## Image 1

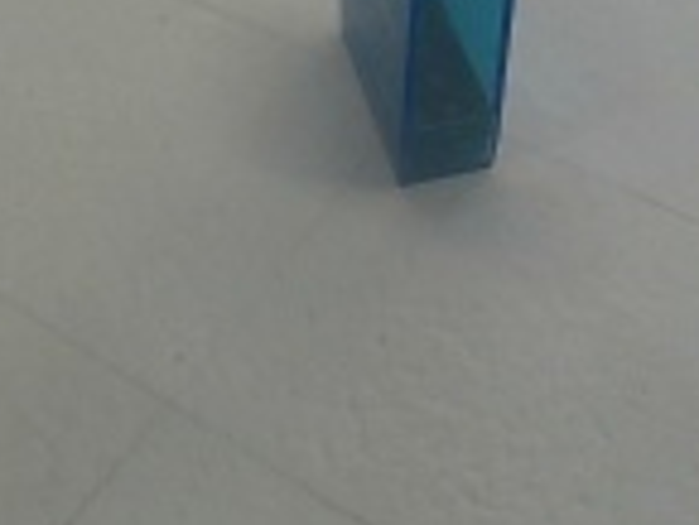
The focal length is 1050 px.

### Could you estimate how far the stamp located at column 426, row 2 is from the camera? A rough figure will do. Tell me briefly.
The depth is 7 inches.

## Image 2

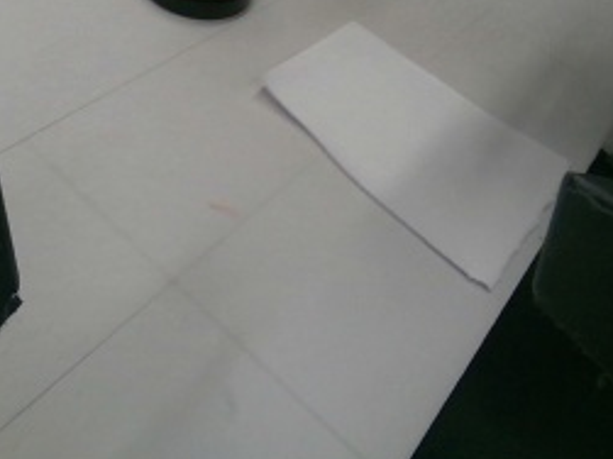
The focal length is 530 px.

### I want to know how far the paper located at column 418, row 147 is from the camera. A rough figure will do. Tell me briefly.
Depth: 11 inches.

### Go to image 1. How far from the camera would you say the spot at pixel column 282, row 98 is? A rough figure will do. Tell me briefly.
About 10 inches.

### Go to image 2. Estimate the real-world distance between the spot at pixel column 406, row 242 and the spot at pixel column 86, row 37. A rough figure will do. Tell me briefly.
roughly 7 inches

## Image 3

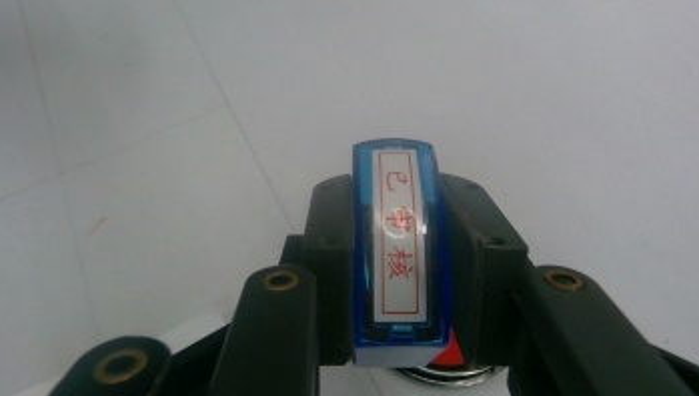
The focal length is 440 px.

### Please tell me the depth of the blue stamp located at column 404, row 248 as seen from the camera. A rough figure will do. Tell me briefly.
Roughly 4 inches.

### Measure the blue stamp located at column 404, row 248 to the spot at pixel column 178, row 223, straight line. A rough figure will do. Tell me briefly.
Somewhere around 6 inches.

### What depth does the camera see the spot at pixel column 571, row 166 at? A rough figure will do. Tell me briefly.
Its depth is about 8 inches.

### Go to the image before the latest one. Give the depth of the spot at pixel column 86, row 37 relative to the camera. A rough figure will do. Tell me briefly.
Its depth is about 10 inches.

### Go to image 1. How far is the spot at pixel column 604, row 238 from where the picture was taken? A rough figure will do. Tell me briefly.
The spot at pixel column 604, row 238 sits about 9 inches away.

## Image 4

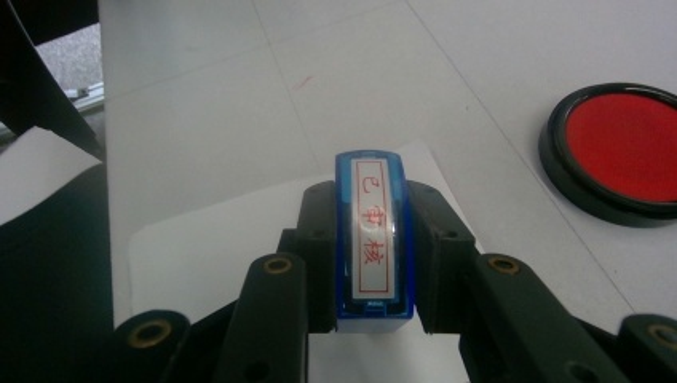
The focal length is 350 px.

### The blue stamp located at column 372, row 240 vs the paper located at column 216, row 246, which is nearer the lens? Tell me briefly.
The closer one is the blue stamp.

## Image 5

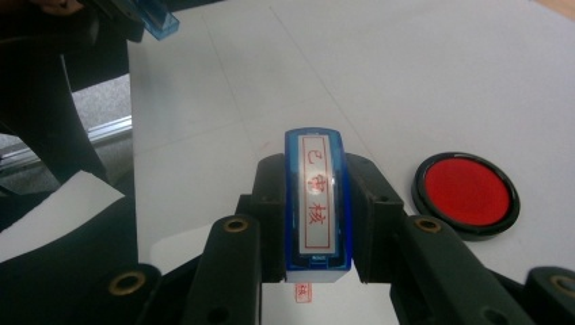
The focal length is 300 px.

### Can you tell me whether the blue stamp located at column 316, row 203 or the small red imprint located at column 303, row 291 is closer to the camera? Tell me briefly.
The blue stamp, I think.

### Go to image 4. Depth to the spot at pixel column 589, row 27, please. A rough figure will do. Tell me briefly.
Close to 8 inches.

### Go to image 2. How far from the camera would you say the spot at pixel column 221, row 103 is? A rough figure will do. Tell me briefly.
10 inches, roughly.

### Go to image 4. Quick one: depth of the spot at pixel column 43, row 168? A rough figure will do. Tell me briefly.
The depth is 9 inches.

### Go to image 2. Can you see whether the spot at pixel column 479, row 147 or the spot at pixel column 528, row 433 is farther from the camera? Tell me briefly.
Looks like the spot at pixel column 479, row 147.

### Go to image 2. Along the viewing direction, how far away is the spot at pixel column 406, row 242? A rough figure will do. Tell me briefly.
Somewhere near 10 inches.

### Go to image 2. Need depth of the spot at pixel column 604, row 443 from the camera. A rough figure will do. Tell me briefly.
Looks like 9 inches.

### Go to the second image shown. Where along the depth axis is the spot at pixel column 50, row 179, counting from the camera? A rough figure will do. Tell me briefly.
8 inches, roughly.

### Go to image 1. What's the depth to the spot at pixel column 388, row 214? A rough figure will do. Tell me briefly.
Approximately 9 inches.

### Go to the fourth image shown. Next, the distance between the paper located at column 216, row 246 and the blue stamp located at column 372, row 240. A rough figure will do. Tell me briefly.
About 4 inches, straight-line.

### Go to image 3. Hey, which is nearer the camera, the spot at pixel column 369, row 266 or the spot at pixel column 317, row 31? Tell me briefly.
The spot at pixel column 369, row 266 is closest.

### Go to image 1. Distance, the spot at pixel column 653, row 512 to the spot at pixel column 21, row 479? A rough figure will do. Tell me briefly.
4 inches

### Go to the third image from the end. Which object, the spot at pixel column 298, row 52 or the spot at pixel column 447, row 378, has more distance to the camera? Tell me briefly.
The spot at pixel column 298, row 52 is farther.

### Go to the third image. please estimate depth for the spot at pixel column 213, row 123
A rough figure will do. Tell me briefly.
9 inches, roughly.

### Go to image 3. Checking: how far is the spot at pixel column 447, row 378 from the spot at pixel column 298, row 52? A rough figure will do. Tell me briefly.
8 inches or so.

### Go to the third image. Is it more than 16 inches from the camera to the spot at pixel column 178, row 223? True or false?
false

